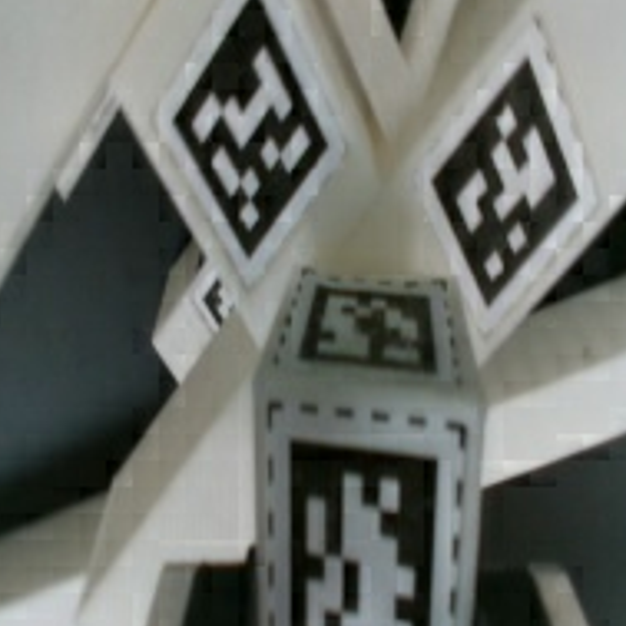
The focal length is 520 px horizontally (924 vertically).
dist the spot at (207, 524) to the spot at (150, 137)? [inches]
2.0
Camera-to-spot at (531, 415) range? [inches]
7.4
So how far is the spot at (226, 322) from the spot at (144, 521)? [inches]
1.2
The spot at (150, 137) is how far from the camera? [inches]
3.6
